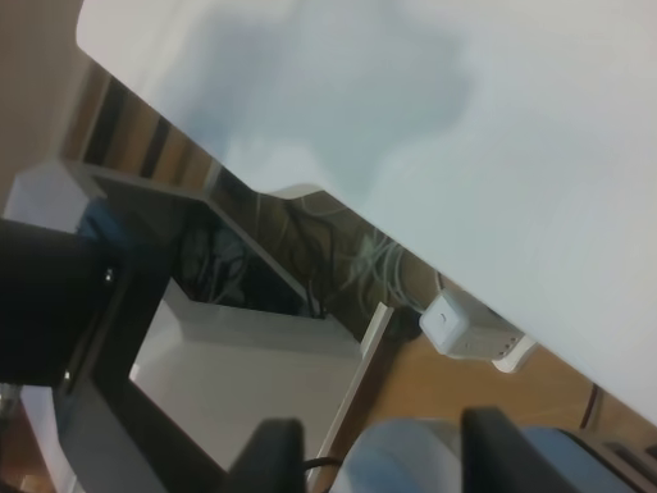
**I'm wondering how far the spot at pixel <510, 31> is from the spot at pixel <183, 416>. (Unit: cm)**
~90.6 cm

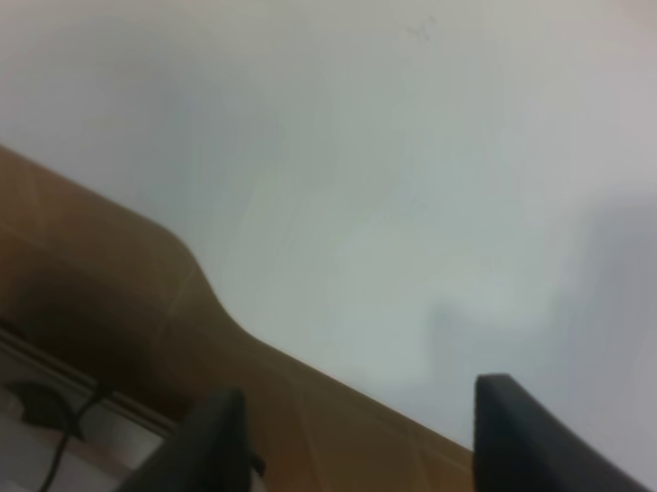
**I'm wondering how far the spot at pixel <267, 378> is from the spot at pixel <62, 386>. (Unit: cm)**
~8.6 cm

